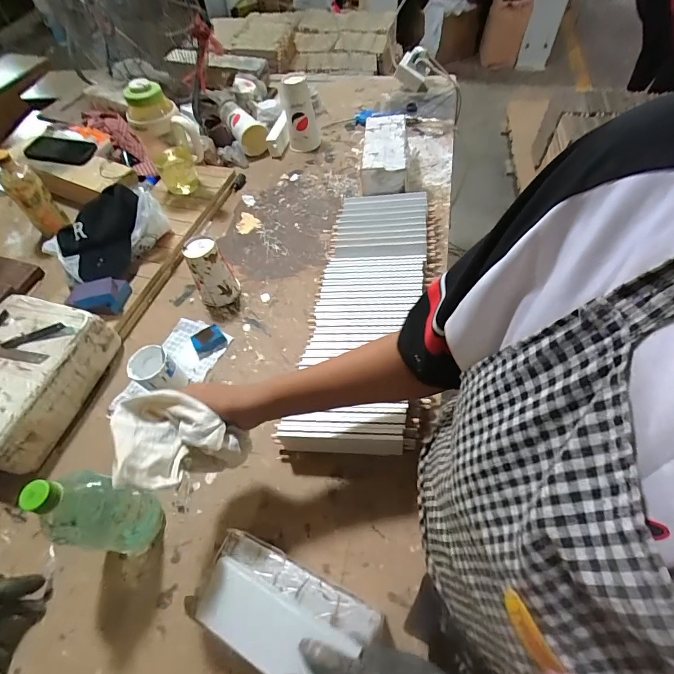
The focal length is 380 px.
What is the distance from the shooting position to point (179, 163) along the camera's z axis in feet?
3.209

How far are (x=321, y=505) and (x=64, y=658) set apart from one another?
35.6 centimetres

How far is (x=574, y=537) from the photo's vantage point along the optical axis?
18.5 centimetres

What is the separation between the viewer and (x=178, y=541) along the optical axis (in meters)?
0.538

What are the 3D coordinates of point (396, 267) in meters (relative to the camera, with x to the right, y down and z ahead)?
(0.109, -0.129, 0.708)

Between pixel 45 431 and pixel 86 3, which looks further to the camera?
pixel 86 3

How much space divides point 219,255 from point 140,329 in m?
0.228

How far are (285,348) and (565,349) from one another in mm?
542

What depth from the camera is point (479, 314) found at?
0.960 feet

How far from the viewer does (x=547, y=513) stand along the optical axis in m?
0.196

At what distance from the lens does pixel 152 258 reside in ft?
2.732

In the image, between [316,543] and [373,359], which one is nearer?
[373,359]

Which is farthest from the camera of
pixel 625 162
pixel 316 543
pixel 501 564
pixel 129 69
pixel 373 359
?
pixel 129 69

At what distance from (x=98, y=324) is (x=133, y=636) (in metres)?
0.477

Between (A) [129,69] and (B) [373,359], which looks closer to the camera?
(B) [373,359]

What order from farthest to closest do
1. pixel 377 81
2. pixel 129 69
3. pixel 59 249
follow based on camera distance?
pixel 377 81 → pixel 129 69 → pixel 59 249

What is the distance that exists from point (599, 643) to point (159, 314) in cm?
81.2

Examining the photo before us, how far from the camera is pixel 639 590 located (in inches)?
6.11

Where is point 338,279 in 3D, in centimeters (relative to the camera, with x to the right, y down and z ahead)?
(0.3, -10.6, 71.0)

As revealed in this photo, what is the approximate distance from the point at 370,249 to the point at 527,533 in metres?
0.604

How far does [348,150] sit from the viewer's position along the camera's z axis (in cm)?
111.2

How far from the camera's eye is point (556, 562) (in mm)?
198

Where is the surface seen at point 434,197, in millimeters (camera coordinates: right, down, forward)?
(233, -331, 914)
